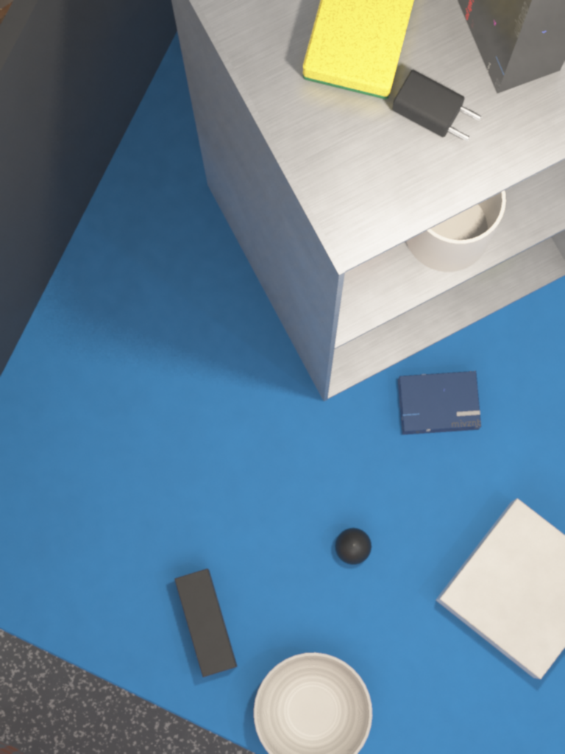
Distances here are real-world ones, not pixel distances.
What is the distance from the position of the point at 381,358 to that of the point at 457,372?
94 mm

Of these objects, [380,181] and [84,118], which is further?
[84,118]

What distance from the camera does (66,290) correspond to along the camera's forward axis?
1.785 metres

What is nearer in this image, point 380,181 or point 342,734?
point 380,181

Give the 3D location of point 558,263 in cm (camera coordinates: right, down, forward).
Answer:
(33.3, -13.6, 178.0)

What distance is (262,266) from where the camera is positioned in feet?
5.456

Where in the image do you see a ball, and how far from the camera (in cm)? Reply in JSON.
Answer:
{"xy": [353, 545], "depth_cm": 168.6}

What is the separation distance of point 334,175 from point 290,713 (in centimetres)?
76.7

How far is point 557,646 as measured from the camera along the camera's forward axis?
165.8 centimetres

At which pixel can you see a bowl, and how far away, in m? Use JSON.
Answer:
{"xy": [313, 707], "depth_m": 1.694}

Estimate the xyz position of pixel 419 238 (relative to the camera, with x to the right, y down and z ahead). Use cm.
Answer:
(13.0, -13.1, 139.6)

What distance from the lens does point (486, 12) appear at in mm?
1107

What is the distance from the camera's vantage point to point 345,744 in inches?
65.70

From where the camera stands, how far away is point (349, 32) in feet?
3.759

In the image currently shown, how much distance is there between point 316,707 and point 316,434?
0.317 m

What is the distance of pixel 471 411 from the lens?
5.663 feet

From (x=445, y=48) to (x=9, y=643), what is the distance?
1.507m

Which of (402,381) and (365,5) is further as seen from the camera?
(402,381)

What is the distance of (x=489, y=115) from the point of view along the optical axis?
1.159m
